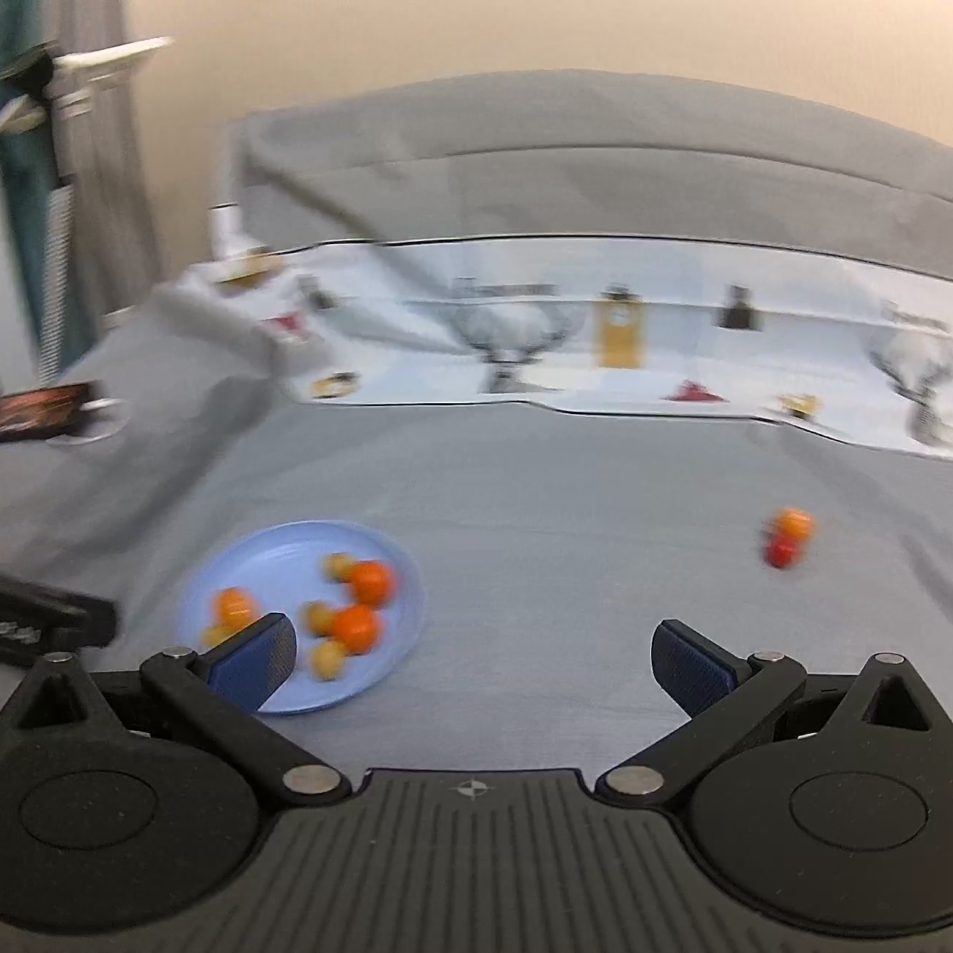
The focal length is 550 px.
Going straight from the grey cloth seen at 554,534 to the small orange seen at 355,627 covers 7.8 inches.
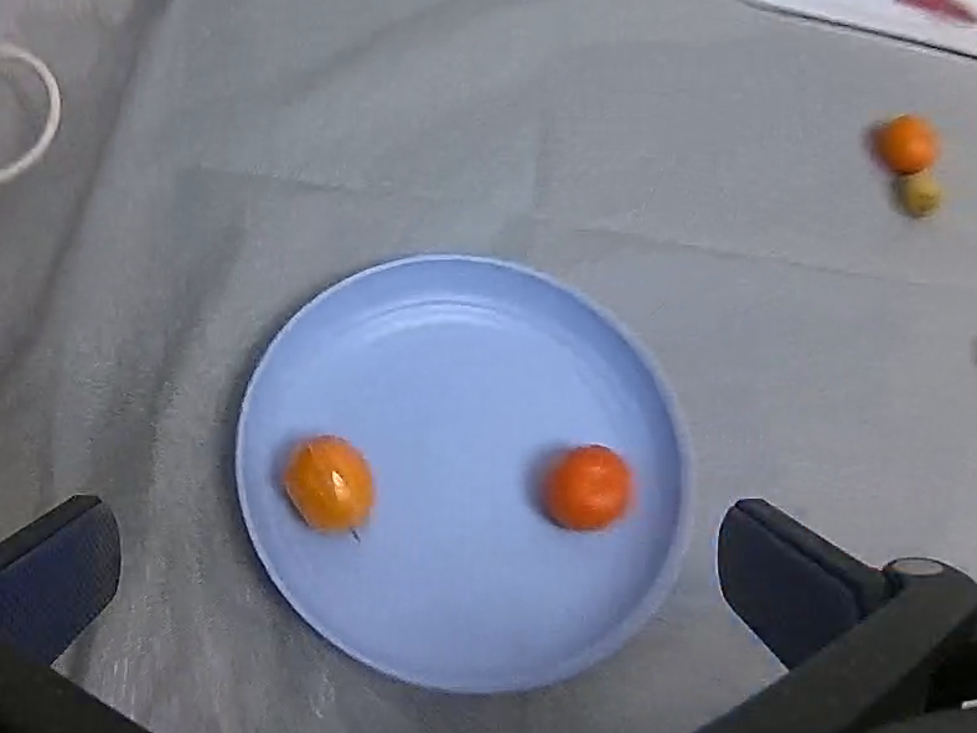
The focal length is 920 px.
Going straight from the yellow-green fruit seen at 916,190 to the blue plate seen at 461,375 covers 12.3 inches.
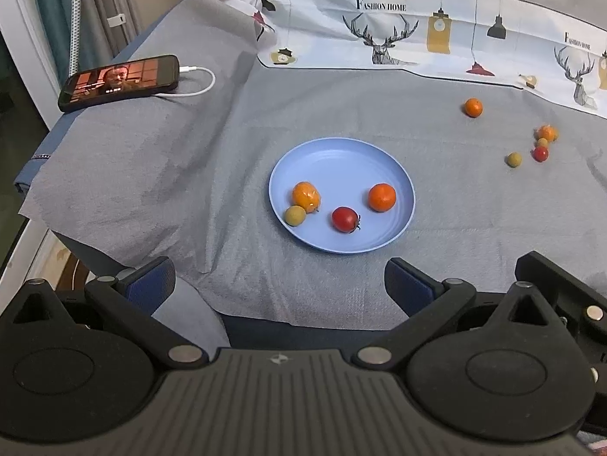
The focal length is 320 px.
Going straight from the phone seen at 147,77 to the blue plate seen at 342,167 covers 11.5 inches.
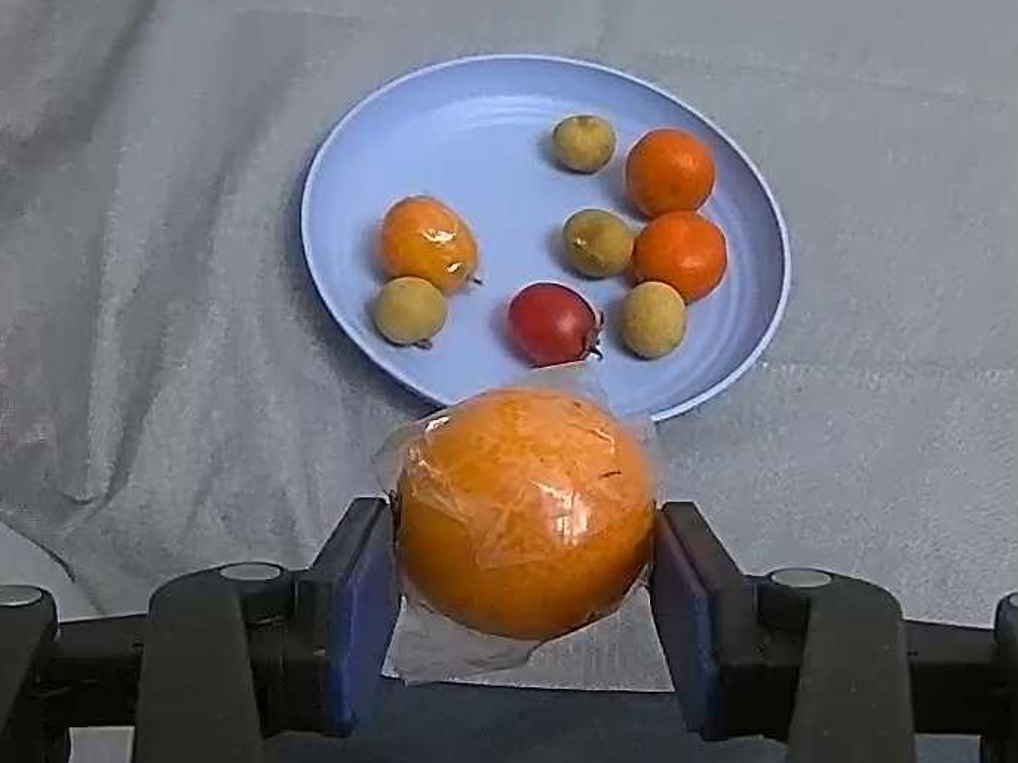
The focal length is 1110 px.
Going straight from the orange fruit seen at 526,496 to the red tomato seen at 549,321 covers 10.6 inches.
